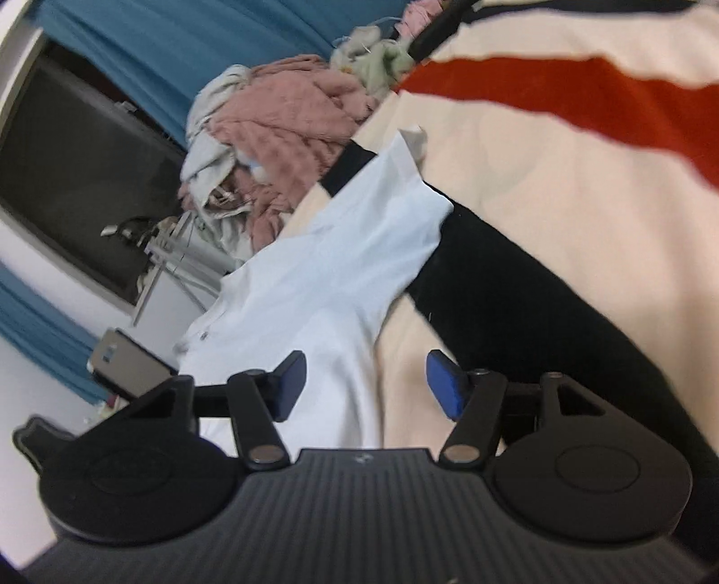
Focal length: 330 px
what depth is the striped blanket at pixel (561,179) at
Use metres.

0.195 metres.

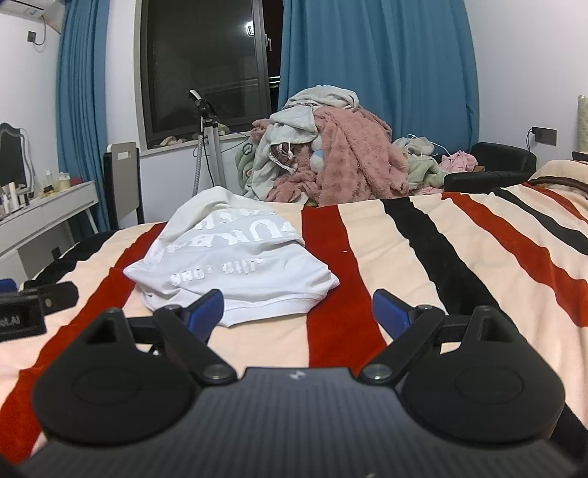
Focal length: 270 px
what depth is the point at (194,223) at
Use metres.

0.489 metres.

